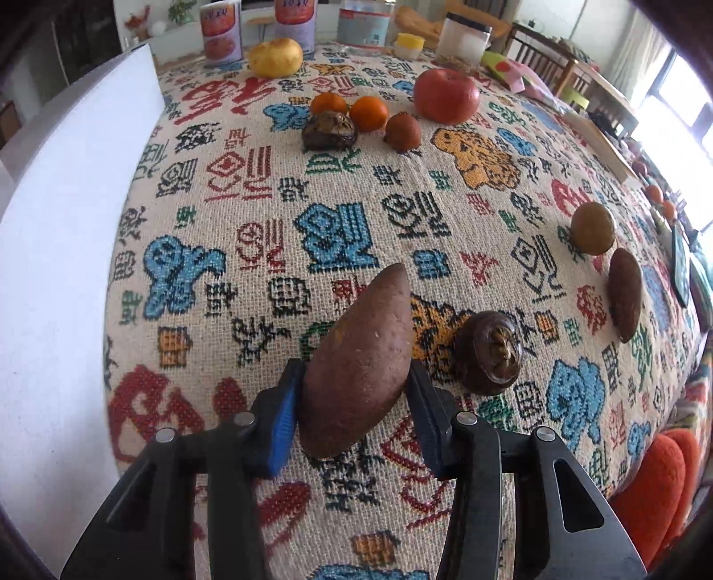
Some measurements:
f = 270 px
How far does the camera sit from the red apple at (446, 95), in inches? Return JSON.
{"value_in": 7.6}

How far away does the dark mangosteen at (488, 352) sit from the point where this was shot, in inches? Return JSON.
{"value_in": 4.5}

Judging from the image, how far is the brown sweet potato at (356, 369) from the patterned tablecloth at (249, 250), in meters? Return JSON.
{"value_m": 0.095}

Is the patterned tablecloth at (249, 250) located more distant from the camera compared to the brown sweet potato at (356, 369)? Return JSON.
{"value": true}

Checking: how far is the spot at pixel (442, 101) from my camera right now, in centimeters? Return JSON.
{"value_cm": 19.9}

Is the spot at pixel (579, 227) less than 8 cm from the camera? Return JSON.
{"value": false}

